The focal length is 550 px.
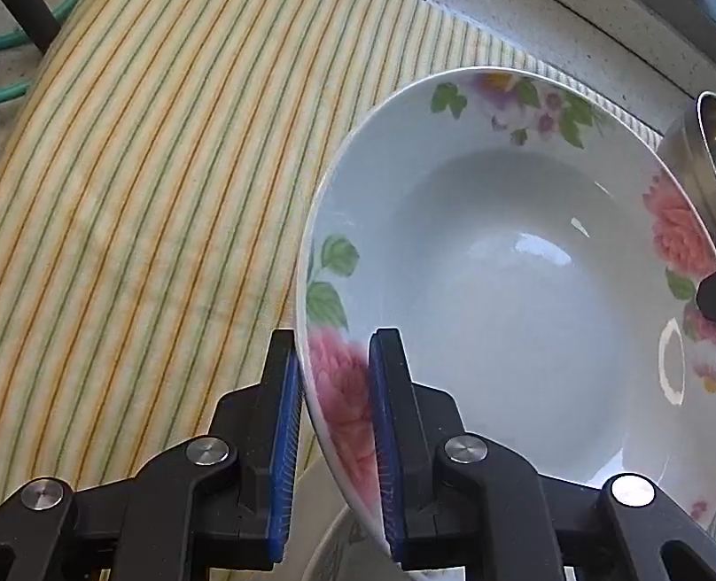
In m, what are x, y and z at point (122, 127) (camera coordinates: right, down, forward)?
(-0.099, -0.066, 0.207)

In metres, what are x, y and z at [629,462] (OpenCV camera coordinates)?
(0.097, 0.065, 0.174)

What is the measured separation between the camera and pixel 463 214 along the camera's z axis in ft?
0.566

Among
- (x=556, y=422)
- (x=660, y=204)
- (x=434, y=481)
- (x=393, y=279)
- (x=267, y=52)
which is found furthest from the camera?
(x=267, y=52)

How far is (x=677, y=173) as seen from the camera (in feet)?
0.957

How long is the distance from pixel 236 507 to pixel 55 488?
0.091 ft

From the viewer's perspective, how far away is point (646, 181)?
7.57 inches

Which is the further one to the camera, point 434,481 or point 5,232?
point 5,232

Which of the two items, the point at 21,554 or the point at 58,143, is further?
the point at 58,143

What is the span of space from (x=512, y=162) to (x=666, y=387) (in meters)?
0.107

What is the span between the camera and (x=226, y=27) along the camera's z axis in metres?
0.239

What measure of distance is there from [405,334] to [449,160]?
56 mm

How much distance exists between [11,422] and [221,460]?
13.7cm

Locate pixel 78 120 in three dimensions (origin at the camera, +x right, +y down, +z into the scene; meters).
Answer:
(-0.117, -0.068, 0.198)

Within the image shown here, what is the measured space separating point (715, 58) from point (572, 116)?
0.436 metres

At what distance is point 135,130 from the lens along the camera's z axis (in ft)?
0.685

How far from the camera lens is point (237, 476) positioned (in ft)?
0.265

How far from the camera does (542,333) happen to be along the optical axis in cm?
18.0

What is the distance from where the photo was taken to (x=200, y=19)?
23.4cm

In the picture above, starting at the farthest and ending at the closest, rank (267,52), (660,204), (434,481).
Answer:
(267,52) → (660,204) → (434,481)

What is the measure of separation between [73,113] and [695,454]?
0.922 feet

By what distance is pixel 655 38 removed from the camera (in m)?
0.437

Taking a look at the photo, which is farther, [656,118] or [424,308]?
[656,118]
